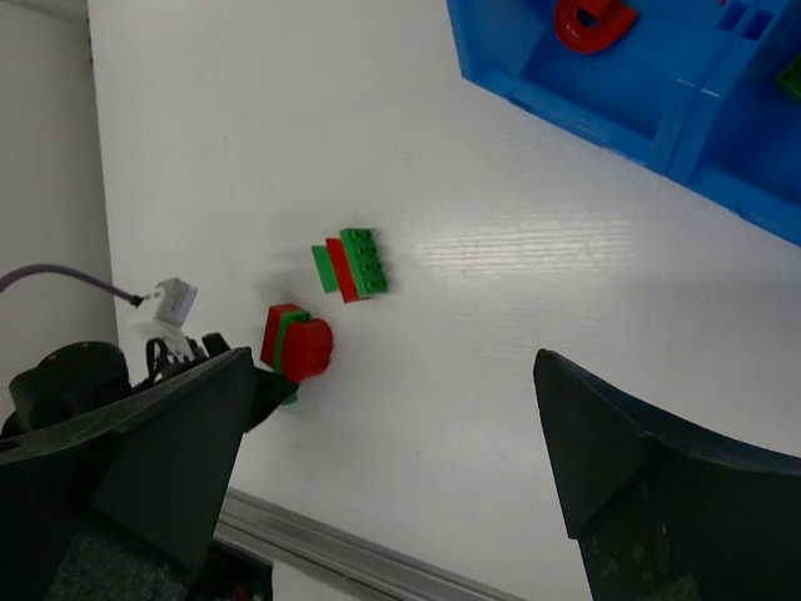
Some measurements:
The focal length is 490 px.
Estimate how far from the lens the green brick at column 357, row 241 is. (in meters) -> Roughly 0.445 m from the viewpoint.
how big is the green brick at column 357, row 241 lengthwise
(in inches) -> Approximately 2.4 in.
